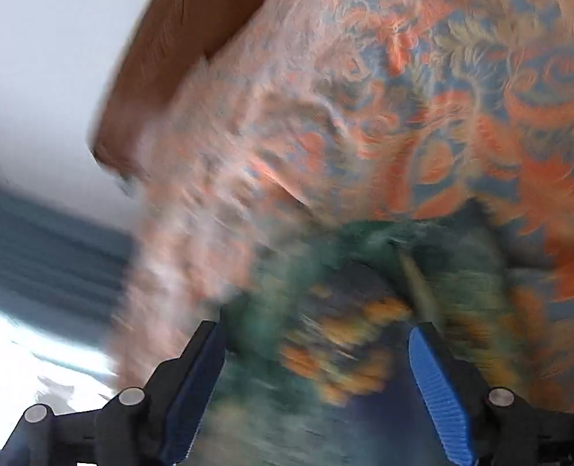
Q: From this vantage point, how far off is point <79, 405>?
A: about 1.974 metres
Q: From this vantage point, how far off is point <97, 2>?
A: about 1.349 metres
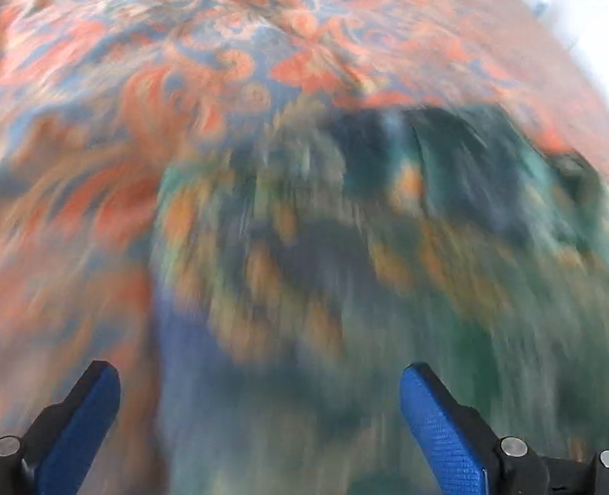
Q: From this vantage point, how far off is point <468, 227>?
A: about 0.196 metres
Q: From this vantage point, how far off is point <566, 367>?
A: about 0.183 metres
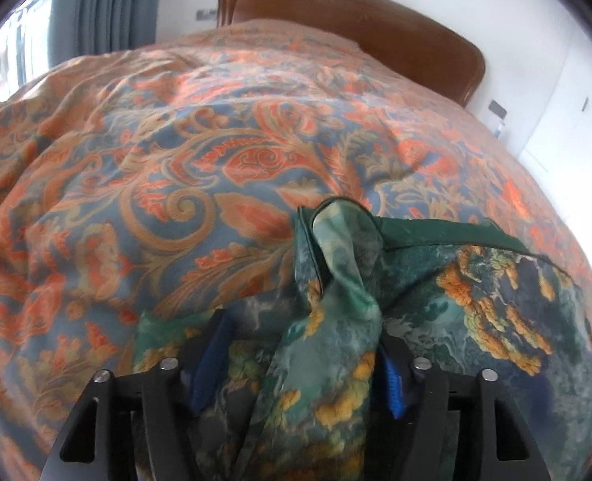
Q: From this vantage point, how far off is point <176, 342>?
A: about 0.085 metres
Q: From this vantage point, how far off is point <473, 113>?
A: about 1.303 metres
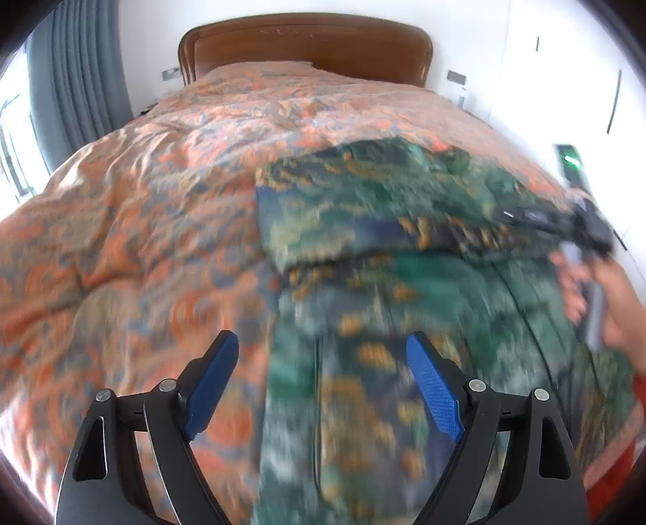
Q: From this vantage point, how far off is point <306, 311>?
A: about 0.202 metres
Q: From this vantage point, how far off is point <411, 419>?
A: about 0.138 metres
